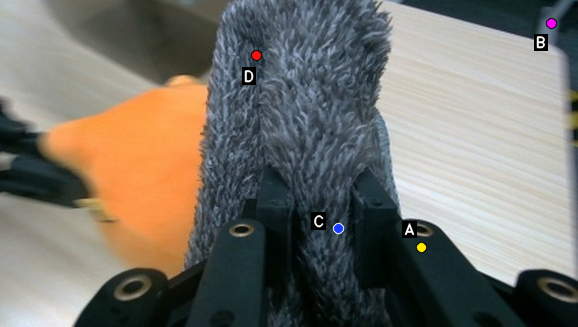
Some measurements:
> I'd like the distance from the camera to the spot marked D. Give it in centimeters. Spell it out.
nine centimetres
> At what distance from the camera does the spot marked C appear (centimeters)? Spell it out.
eight centimetres
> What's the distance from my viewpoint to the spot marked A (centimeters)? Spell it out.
six centimetres
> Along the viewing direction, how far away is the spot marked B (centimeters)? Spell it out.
one hundred forty-nine centimetres
